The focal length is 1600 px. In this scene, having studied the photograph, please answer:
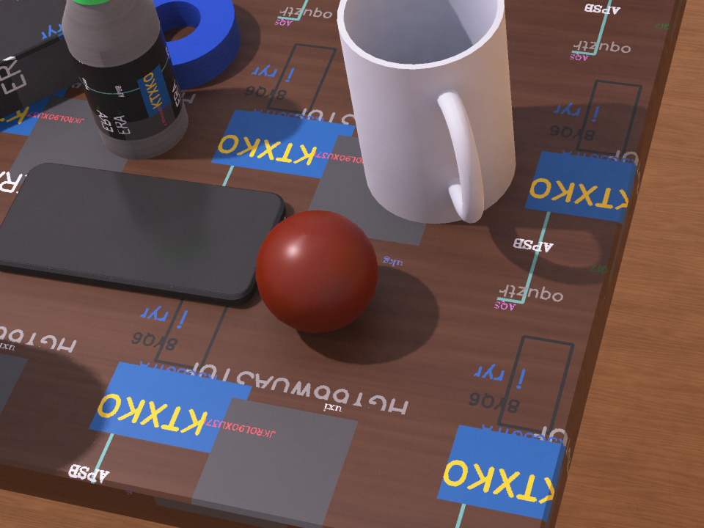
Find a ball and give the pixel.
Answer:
(316, 271)

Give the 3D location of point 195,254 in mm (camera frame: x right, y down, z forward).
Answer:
(-77, -5, 783)

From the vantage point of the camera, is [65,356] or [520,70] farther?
[520,70]

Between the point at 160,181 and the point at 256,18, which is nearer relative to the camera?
the point at 160,181

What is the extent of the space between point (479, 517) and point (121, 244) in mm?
233

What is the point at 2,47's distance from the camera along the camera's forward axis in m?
0.852

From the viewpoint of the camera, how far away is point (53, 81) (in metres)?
0.871

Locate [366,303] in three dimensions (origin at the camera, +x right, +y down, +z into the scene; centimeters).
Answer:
(0.7, 1.8, 73.3)

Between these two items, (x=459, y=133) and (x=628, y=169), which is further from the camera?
(x=628, y=169)

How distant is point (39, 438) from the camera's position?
0.737 metres

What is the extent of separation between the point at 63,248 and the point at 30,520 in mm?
983

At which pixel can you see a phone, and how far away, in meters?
(138, 232), 0.796 meters

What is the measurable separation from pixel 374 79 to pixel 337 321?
0.110 m

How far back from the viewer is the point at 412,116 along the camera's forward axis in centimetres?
72.8

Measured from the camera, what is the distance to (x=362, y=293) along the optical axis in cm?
72.4

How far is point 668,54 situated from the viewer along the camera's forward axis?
0.852 meters

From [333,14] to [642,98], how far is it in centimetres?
18.2

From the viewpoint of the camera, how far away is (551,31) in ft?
2.817

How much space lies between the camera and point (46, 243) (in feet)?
2.624
